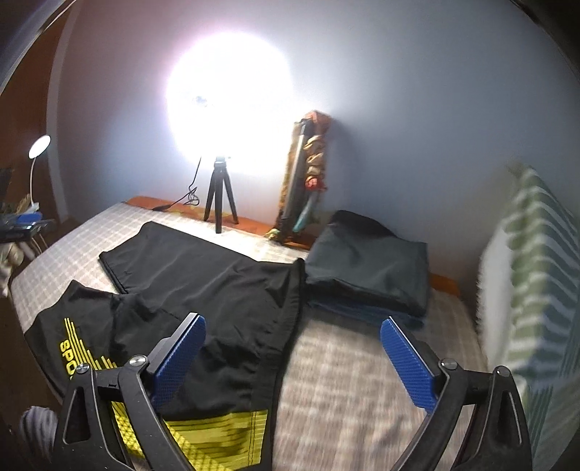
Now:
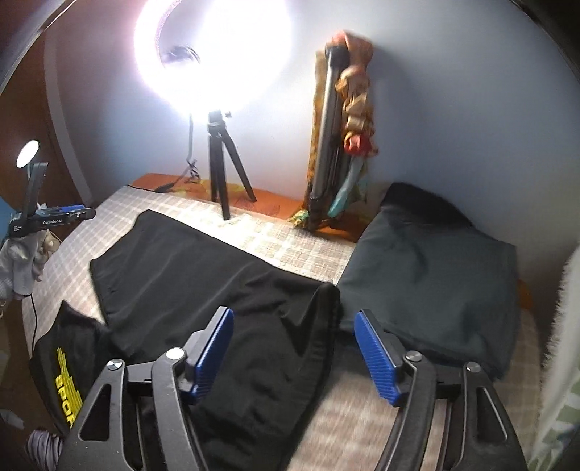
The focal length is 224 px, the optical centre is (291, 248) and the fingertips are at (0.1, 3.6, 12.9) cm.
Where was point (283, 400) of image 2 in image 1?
[273, 332]
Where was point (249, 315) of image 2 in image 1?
[242, 287]
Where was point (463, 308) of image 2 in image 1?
[386, 275]
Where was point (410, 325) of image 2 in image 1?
[351, 284]
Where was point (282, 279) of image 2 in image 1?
[265, 265]
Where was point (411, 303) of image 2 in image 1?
[350, 273]
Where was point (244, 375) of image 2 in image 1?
[243, 321]
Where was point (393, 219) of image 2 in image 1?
[336, 231]
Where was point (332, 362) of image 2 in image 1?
[303, 312]
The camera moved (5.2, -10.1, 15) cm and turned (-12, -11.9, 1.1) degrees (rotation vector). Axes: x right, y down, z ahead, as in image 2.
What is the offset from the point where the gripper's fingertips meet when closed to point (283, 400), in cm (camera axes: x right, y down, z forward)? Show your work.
Same point in image 1: (273, 332)
Lens distortion: too large to triangulate
Estimated depth ≈ 19.8 cm
Right of the camera ≈ -0.9 cm
Down from the camera ≈ 16.2 cm
Offset = (right, down, depth) - fingertips = (-0.9, 16.2, 19.8) - (0.1, 3.6, 12.9) = (-1.0, 12.6, 6.9) cm
Between the fingers? no
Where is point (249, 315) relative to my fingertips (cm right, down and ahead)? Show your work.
Same point in image 1: (242, 287)
Lens distortion: small
Corrected for the turn = (242, 287) rotated by (12, 11.9, -1.1) degrees = (290, 240)
Shift in y = 240 - 315 = -75 px
Pixels from centre = 240 - 248 = -8 px
Depth = (focal length × move down - pixels from centre × move ahead) / shift = (224 × (-10.1) - (-8) × 15) / (-75) = (-2262.4 - (-120)) / (-75) = -2142.4 / (-75) = 28.6 cm
Right of the camera ≈ -5.7 cm
Down from the camera ≈ 8.9 cm
Offset = (right, down, depth) - fingertips = (-5.7, 8.9, 28.6) - (0.1, 3.6, 12.9) = (-5.8, 5.3, 15.7) cm
Between the fingers? no
